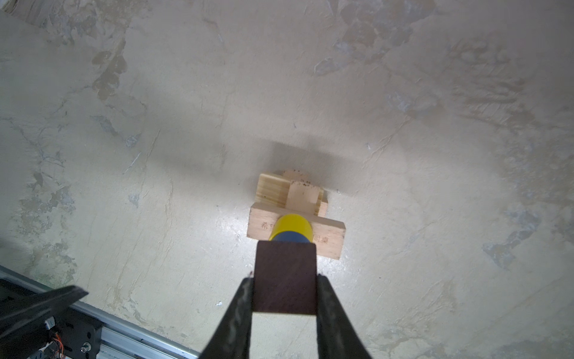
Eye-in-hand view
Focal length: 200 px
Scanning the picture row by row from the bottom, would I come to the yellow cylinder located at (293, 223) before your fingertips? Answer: no
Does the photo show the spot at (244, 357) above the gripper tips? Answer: no
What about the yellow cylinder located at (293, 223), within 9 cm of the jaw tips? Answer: yes
